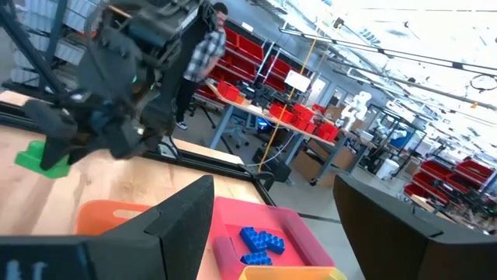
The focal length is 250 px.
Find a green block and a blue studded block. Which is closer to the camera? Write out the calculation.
Green block: at (28, 159), depth ≈ 36.8 cm
Blue studded block: at (275, 243), depth ≈ 57.9 cm
Compare the depths: 36.8 < 57.9
Answer: green block
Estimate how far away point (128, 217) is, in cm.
39.7
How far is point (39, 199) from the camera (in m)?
0.415
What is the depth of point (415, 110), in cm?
491.2
